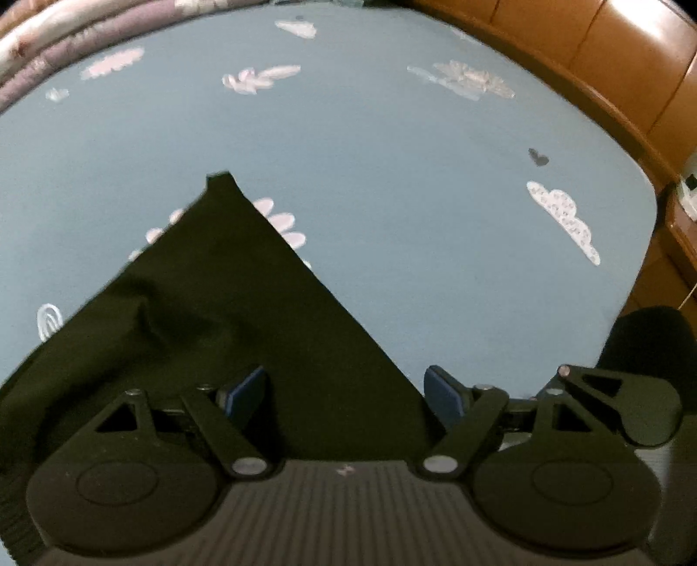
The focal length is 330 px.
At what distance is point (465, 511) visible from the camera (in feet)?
0.152

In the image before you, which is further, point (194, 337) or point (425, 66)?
point (425, 66)

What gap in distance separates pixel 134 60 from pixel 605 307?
0.874m

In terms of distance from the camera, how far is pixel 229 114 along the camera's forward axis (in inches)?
13.12

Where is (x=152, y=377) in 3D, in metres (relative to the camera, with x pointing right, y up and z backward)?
(-0.118, -0.051, -0.168)

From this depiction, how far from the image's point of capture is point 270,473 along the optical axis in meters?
0.060

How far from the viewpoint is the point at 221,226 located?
23.7cm

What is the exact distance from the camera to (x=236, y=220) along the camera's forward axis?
24.1cm

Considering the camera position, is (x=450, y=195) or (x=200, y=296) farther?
(x=450, y=195)

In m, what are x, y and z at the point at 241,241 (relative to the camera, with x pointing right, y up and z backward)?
(-0.079, 0.039, -0.234)

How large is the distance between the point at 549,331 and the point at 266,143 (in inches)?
13.43

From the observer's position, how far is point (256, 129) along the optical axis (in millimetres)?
324

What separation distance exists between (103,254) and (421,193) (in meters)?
0.309

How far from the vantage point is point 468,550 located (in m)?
0.038

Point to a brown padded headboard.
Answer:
(610, 65)

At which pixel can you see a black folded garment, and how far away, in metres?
(218, 314), 0.201 metres

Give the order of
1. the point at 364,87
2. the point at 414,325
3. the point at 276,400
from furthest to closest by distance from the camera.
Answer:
1. the point at 364,87
2. the point at 414,325
3. the point at 276,400

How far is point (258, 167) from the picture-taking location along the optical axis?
295mm

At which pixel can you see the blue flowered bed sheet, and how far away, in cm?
[392, 174], 31.5 cm

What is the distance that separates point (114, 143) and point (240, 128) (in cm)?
16.8
